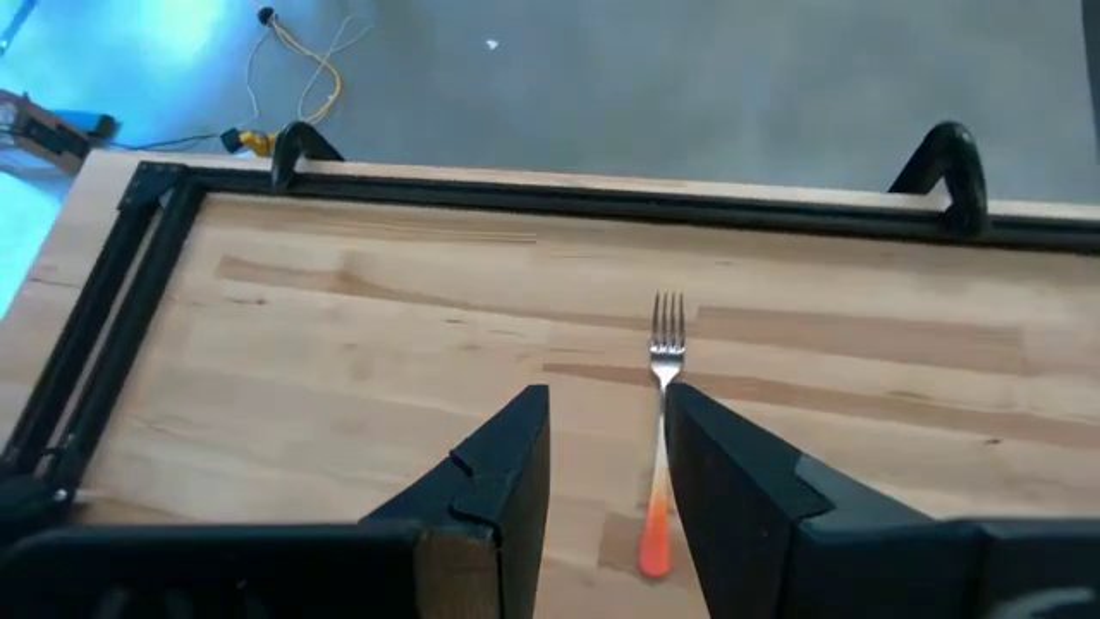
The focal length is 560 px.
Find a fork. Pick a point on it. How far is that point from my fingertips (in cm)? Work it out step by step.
Where the fingertips would meet: pixel (611, 407), depth: about 10.9 cm
Fork: pixel (671, 334), depth: about 44.3 cm
Forward = object depth - fingertip depth = 44.3 - 10.9 = 33.4 cm
Right of the fingertips: about 7.9 cm
Down from the fingertips: about -0.1 cm
Straight-line distance = sqrt(forward^2 + right^2 + down^2) = sqrt(33.4^2 + 7.9^2 + (-0.1)^2) = 34.3 cm
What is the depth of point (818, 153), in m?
1.443
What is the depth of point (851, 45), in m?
1.539
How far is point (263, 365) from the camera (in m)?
0.509
